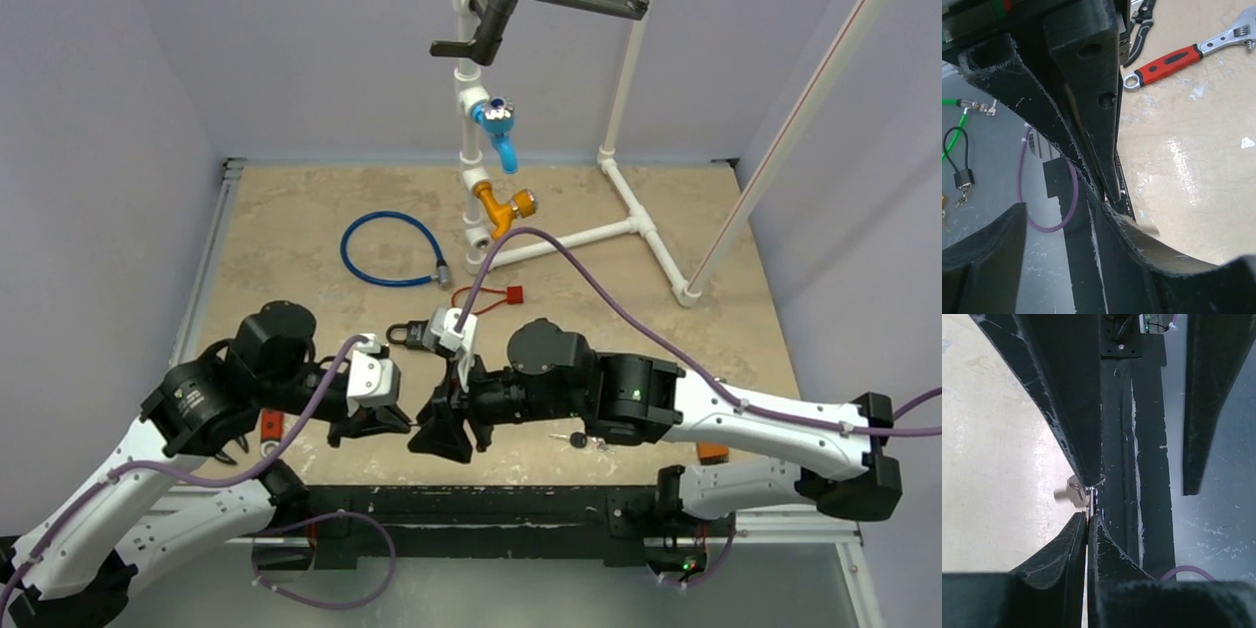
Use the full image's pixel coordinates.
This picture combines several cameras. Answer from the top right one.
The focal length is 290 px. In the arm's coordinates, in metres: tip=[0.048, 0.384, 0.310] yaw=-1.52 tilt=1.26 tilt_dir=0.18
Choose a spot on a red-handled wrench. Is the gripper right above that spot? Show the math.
Red-handled wrench: pixel (1194, 52)
Where the gripper would land: (1139, 259)
Gap right in the image ≈ 0.125 m
Gap up in the image ≈ 0.312 m
Image right, in the arm's axes = (cos(yaw), sin(yaw)) = (cos(-1.52), sin(-1.52)) = (0.051, -0.999)
Image up, in the arm's axes = (-sin(yaw), cos(yaw)) = (0.999, 0.051)
Move = gap right × image right + gap up × image up = 0.125 × (0.051, -0.999) + 0.312 × (0.999, 0.051) = (0.318, -0.109) m
New position = tip + move = (0.048, 0.384) + (0.318, -0.109) = (0.366, 0.275) m
Distance to move = √(0.318² + (-0.109)²) = 0.336 m
Lined up (within 0.02 m)? 0.336 ≥ 0.02, so no
